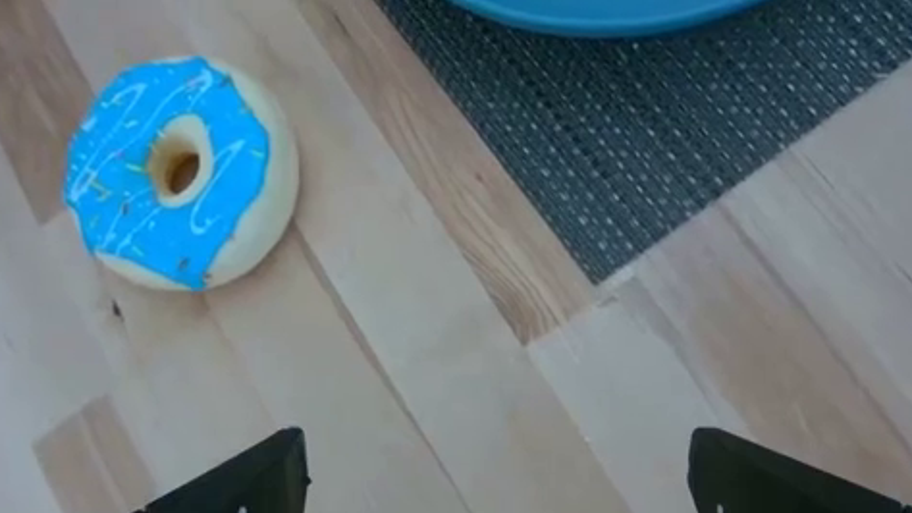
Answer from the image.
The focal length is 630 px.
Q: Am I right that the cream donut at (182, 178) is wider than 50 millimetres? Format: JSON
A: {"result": true}
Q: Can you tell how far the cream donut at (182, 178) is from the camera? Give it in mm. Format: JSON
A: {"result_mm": 223}
